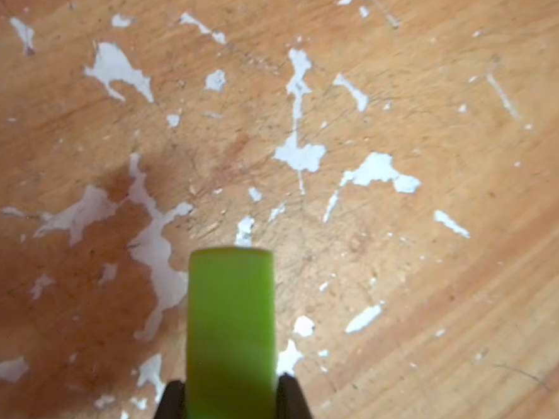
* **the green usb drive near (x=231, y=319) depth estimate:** 8cm.
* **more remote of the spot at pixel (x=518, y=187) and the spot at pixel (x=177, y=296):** The spot at pixel (x=518, y=187).
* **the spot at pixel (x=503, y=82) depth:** 17cm.
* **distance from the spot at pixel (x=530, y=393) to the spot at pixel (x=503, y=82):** 12cm.
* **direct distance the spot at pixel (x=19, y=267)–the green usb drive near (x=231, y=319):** 6cm.
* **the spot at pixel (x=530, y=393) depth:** 19cm.
